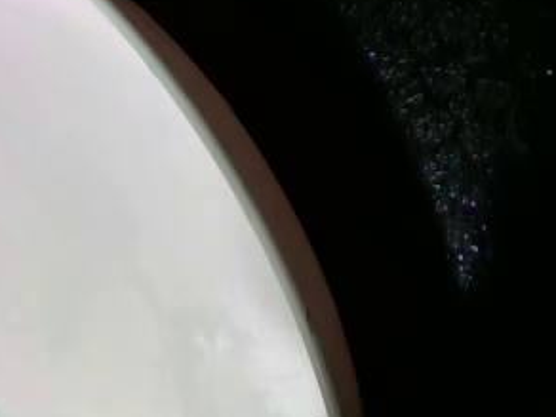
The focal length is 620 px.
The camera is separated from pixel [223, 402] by 109 millimeters.
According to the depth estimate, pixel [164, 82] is 99 millimeters from the camera.
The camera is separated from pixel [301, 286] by 94 millimeters.
